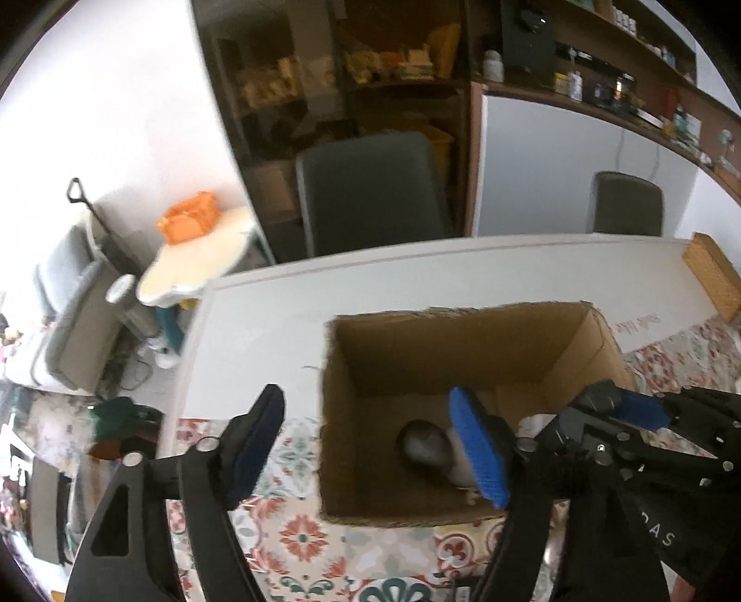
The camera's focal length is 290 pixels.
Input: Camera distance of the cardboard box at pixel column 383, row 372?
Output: The depth is 28 centimetres.
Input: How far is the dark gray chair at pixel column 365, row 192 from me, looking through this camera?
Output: It's about 71 centimetres away.
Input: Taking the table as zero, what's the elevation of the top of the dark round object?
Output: It reaches 7 centimetres.
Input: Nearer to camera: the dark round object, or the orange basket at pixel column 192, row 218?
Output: It looks like the dark round object is nearer.
